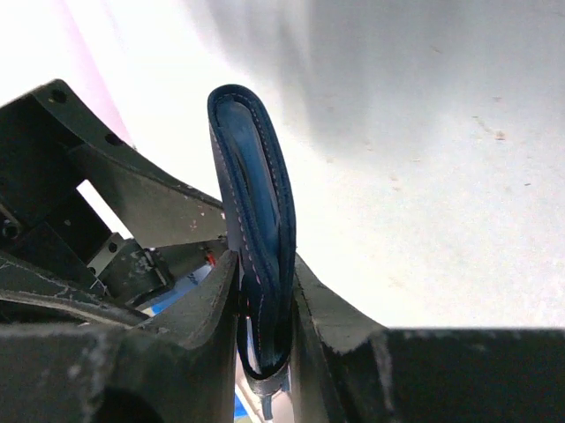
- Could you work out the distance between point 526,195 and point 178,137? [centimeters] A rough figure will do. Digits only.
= 34
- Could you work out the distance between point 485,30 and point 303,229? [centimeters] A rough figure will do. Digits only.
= 17
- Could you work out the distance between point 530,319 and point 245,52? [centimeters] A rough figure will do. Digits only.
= 18
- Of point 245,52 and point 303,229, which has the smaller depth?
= point 245,52
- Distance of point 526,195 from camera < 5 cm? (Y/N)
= N.
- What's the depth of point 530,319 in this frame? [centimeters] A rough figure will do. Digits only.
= 14
